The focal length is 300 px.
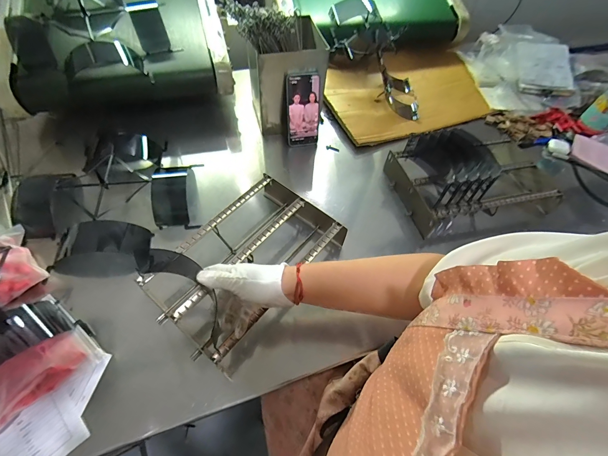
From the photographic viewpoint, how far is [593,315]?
0.593ft

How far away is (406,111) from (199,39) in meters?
0.564

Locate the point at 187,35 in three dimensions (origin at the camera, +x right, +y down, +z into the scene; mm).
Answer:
(-281, -464, 719)

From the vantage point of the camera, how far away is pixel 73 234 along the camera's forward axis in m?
0.526

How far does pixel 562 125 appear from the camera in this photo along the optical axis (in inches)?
34.25

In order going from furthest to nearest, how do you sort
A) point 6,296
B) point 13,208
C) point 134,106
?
1. point 134,106
2. point 13,208
3. point 6,296

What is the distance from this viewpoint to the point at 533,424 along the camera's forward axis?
172 millimetres

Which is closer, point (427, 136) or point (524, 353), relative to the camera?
point (524, 353)

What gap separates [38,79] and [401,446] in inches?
35.04

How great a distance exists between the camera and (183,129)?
0.768 meters

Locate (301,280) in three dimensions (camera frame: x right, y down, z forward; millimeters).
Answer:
(-3, 67, 378)

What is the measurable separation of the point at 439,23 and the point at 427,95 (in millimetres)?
255

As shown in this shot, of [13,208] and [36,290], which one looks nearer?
[36,290]

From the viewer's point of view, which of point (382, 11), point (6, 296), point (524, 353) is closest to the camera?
point (524, 353)

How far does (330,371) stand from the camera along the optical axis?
19.01 inches

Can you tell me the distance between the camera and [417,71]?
95.1cm

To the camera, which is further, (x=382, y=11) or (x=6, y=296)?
(x=382, y=11)

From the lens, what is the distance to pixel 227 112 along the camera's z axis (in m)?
0.761

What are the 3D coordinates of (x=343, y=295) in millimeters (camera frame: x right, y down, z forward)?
(51, 87, 386)

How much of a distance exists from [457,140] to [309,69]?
13.52 inches

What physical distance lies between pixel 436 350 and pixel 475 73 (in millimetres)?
1001

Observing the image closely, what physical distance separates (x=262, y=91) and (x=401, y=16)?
69.2 centimetres

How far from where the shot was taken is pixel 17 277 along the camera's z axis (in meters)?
0.478
